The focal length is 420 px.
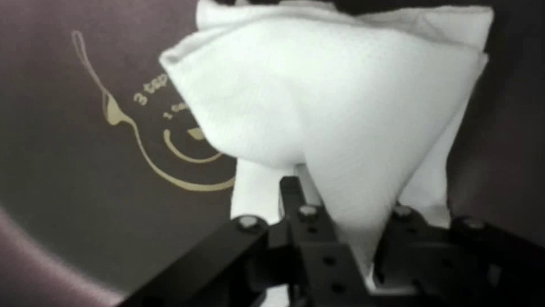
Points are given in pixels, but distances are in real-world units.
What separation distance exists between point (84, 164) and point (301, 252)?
13.7 centimetres

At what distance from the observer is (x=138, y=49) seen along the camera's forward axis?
0.556ft

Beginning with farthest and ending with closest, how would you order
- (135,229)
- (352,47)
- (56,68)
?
(135,229) > (56,68) > (352,47)

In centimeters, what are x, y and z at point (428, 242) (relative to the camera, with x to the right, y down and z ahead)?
(4.1, 2.4, 11.3)

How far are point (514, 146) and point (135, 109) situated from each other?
166 mm

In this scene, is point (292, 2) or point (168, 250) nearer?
point (292, 2)

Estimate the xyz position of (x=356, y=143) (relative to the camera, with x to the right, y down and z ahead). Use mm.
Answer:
(29, -4, 143)

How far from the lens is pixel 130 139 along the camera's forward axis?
0.621 feet

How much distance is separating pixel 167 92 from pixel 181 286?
4.11 inches

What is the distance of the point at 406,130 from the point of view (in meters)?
0.143

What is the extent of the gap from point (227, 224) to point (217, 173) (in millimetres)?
78

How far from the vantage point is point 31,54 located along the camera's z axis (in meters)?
0.172

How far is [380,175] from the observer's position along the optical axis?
0.141 metres

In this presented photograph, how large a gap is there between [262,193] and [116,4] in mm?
97

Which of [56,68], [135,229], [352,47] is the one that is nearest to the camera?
[352,47]

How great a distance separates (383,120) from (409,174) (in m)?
0.021

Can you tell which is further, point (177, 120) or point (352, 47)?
point (177, 120)

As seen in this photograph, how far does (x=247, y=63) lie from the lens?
15.2cm

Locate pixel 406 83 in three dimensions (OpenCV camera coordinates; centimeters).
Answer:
(4.4, -2.3, 14.0)

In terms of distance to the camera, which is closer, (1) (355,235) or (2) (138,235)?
(1) (355,235)

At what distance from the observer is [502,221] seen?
202mm

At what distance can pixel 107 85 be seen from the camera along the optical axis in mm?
177

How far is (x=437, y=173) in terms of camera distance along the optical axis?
17.4 centimetres
